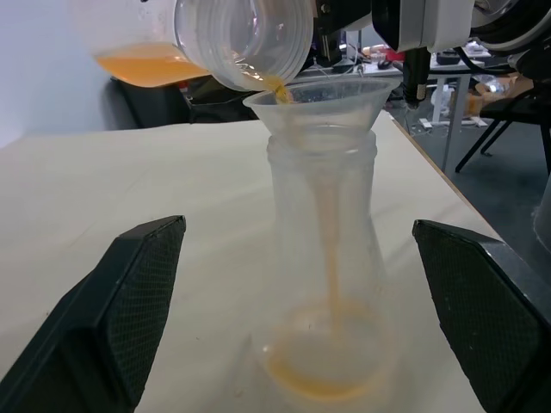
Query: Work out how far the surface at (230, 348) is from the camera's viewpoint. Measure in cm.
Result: 20.5 cm.
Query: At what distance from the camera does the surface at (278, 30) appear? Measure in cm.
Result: 15.6 cm.
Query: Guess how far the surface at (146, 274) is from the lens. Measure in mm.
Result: 72 mm.
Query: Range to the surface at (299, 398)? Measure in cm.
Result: 17.5 cm.
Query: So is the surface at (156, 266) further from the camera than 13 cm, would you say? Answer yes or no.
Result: No.
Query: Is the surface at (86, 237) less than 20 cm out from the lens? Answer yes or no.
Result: No.
